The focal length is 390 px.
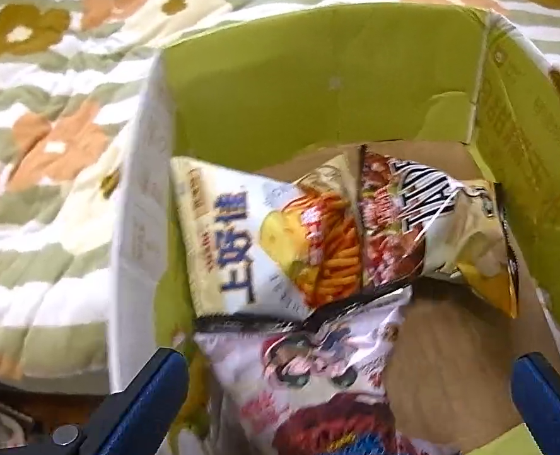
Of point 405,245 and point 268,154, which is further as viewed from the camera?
point 268,154

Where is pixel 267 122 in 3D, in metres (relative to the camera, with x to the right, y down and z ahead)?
(-0.010, -0.076, 0.278)

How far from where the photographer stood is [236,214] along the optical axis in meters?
0.20

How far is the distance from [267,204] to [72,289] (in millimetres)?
389

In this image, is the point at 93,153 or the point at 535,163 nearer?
the point at 535,163

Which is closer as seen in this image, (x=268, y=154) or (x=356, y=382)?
(x=356, y=382)

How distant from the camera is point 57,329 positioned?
0.45 metres

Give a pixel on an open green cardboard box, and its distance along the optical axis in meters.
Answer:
[533, 123], 0.212 meters

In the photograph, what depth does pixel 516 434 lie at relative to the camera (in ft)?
0.58

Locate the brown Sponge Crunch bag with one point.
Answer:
(339,413)

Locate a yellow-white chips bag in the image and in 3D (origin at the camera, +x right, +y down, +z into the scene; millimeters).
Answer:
(257, 242), at (-11, 8, 198)

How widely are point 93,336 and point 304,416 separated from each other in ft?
1.30

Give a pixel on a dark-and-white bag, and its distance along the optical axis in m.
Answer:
(427, 230), 0.193 m

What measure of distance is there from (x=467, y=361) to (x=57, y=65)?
932mm

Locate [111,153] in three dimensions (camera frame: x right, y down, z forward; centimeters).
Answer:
(-28.8, -12.5, 60.9)

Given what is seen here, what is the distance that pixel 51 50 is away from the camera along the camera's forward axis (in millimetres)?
736

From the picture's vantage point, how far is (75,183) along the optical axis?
583 mm

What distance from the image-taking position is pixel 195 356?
0.611 feet

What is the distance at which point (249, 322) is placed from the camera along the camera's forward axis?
0.19 meters

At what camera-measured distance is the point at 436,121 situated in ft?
0.96

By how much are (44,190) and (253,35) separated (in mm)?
519
